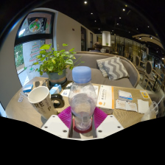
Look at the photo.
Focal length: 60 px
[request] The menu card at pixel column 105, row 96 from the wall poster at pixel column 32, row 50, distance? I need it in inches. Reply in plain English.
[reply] The distance separating the menu card at pixel column 105, row 96 and the wall poster at pixel column 32, row 50 is roughly 58.6 inches.
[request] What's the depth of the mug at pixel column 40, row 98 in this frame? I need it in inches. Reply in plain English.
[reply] The mug at pixel column 40, row 98 appears at a camera distance of 8.6 inches.
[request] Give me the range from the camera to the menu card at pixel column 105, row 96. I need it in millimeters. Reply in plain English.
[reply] The z-distance from the camera to the menu card at pixel column 105, row 96 is 277 millimeters.
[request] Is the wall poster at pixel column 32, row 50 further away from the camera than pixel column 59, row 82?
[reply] yes
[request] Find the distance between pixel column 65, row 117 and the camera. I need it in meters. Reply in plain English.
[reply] The distance between the lens and pixel column 65, row 117 is 0.097 meters.
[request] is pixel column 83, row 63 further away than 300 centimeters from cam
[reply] no
